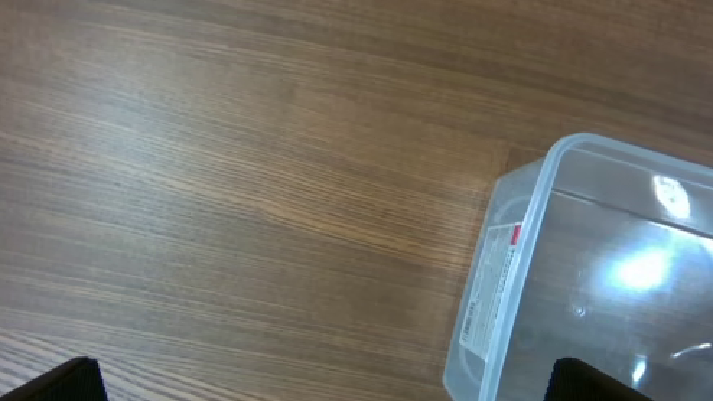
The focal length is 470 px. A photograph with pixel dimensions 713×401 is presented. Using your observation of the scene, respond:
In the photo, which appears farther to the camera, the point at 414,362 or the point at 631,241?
the point at 631,241

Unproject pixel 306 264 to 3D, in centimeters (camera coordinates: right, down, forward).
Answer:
(-3.6, 4.6, 33.2)

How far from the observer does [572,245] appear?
0.354 meters

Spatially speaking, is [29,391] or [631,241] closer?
[29,391]

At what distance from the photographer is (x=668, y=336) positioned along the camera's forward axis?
0.358m

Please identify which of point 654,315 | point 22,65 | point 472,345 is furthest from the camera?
point 654,315

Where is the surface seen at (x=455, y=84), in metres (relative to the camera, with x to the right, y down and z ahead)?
(0.073, -0.086, 0.354)

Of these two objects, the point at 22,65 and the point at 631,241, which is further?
the point at 631,241

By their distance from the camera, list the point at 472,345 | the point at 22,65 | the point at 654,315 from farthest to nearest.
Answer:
the point at 654,315 → the point at 22,65 → the point at 472,345

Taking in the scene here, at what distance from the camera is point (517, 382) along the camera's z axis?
13.48 inches

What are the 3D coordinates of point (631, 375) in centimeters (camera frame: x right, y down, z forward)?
(20.4, 13.0, 35.2)

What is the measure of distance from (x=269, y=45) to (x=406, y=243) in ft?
0.574

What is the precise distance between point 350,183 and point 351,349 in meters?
0.119

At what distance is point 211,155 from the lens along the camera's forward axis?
13.03 inches

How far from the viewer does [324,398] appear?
0.327 meters

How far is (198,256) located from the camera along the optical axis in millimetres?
324

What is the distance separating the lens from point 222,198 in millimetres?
329

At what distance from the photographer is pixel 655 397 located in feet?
1.159

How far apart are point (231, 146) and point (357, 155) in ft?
0.297

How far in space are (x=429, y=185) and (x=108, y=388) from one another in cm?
26.8

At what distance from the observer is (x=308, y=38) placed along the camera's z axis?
34.5cm

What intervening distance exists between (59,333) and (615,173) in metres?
0.420

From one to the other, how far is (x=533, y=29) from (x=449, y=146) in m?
0.112
